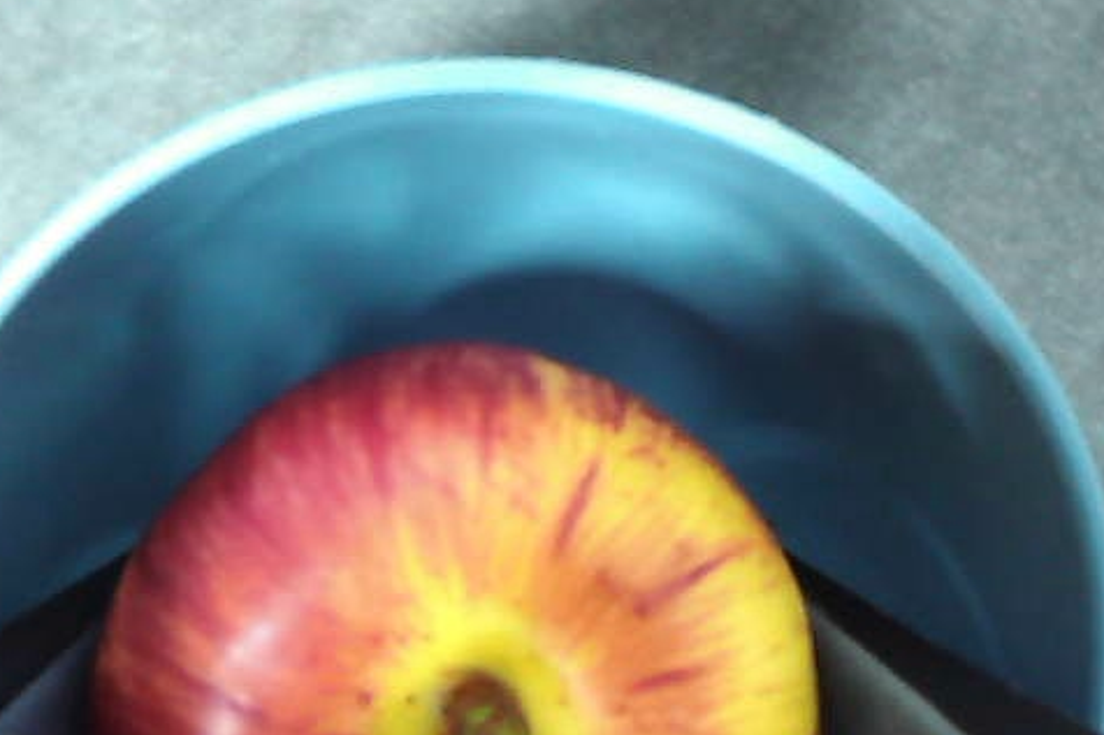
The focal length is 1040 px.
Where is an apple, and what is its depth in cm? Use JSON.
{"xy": [460, 601], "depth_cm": 8.8}
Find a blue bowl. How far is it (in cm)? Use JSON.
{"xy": [629, 226], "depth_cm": 13.1}
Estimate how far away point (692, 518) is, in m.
0.093
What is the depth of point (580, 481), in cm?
9.0
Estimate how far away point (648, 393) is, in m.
0.144
